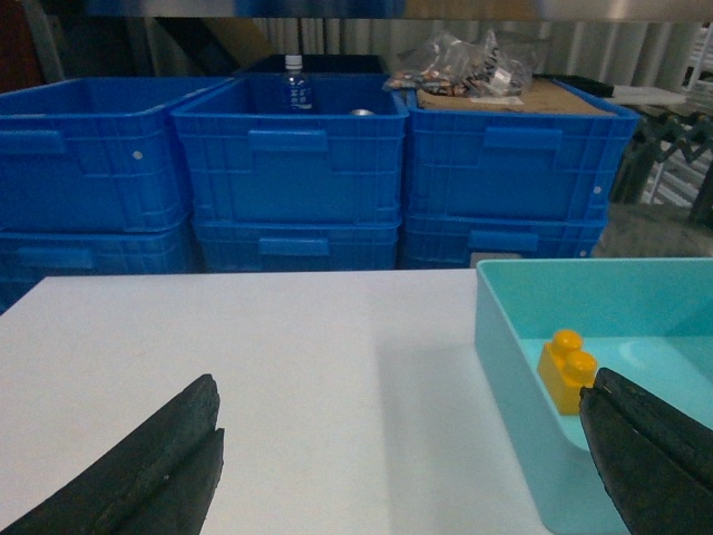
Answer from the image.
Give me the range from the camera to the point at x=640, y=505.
83 mm
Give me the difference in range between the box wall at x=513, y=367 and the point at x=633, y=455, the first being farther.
278 mm
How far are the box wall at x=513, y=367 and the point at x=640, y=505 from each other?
288 mm
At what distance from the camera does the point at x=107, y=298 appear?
579 mm
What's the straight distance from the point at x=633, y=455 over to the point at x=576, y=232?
677 mm
